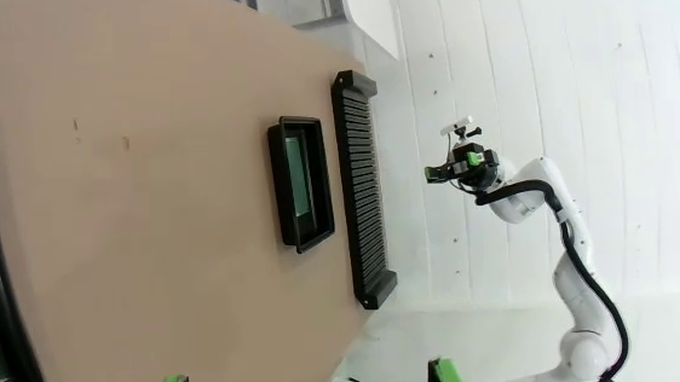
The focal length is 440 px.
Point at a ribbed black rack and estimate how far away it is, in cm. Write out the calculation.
Position in the image: (352, 87)
Edges: (352, 72), (376, 308)
Size in the image = sqrt((376 - 352)^2 + (308 - 72)^2) = 237 px
True size: about 46.6 cm
Distance from the camera = focal length * true size / size in the image = 440 * 46.6 / 237 = 86.5 cm
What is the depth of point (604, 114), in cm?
158.7
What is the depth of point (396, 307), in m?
2.135
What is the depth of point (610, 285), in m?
1.712
